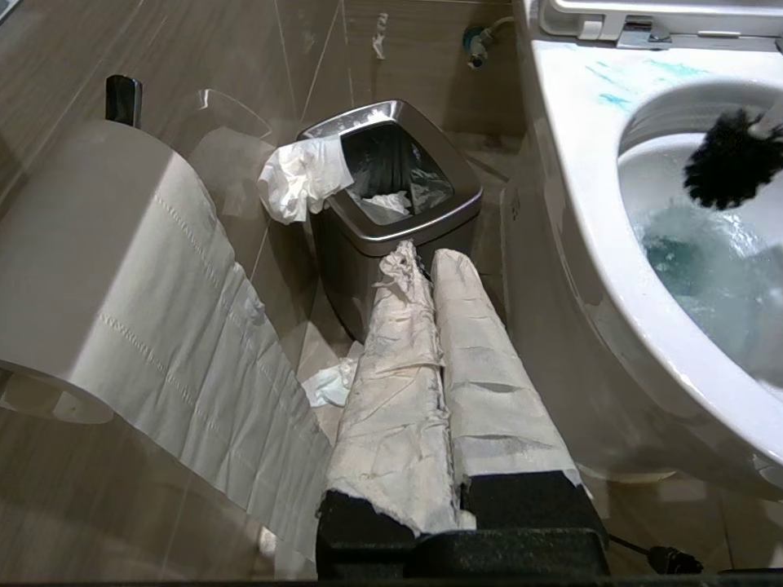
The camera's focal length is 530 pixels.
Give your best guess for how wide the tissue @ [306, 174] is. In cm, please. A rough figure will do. Something like 11 cm.
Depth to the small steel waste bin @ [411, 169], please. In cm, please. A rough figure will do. It's roughly 77 cm from the lens.
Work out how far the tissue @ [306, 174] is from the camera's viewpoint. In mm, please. It's 664 mm away.
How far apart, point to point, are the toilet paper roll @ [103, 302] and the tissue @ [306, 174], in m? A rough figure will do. Roughly 0.50 m.
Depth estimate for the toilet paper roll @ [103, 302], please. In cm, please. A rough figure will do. 19 cm.
